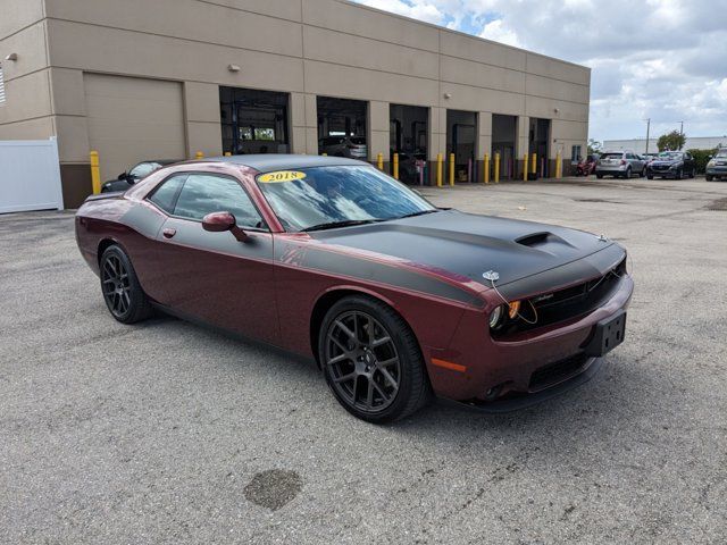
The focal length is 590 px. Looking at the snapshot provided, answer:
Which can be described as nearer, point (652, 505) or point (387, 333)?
point (652, 505)

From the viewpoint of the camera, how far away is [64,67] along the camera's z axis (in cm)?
1552

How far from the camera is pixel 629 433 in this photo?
3.10 meters

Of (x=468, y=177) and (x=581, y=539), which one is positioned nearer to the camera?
(x=581, y=539)

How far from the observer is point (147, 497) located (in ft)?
8.61

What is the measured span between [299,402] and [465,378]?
118cm

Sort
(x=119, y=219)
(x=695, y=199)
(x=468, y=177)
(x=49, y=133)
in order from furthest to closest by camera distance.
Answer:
1. (x=468, y=177)
2. (x=695, y=199)
3. (x=49, y=133)
4. (x=119, y=219)

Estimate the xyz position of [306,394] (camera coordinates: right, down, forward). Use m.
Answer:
(-0.36, 0.76, 3.68)

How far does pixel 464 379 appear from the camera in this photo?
2.82m

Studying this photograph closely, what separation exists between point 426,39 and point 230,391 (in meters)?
24.6

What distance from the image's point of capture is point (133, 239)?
488cm

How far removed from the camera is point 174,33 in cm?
1752

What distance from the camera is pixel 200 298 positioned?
14.0ft

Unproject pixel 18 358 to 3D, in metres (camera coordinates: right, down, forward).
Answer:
(-2.59, 0.65, 4.46)

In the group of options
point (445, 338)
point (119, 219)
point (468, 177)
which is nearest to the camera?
point (445, 338)

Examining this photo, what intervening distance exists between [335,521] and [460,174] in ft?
92.9

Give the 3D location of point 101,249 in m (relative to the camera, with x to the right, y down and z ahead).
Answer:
(-2.41, -0.21, 5.46)

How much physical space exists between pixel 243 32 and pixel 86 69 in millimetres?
5343

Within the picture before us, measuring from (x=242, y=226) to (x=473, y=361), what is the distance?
1.90m

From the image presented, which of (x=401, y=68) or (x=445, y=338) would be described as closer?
(x=445, y=338)

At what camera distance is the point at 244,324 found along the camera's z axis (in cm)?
392

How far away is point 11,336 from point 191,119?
1447 centimetres

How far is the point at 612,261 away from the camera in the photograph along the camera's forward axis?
3.53m
